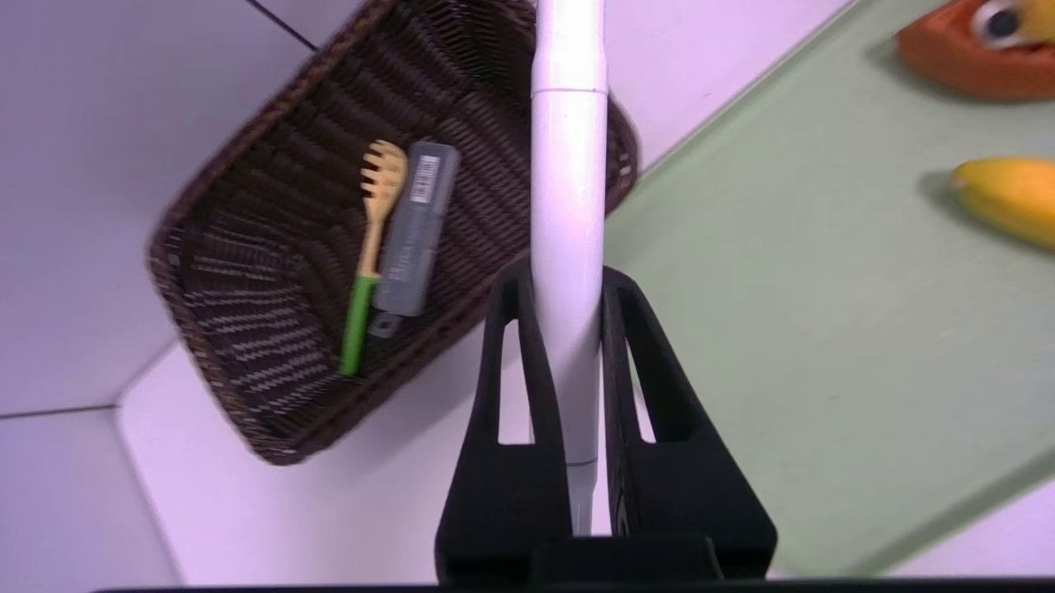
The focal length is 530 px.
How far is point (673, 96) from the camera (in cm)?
36.4
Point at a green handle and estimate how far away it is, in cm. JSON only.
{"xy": [364, 282], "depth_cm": 39.0}
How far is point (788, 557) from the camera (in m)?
0.311
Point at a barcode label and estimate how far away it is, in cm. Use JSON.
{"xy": [426, 171], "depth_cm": 38.5}
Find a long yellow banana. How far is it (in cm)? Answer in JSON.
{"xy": [1005, 186], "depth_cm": 26.8}
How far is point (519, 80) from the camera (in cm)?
35.5
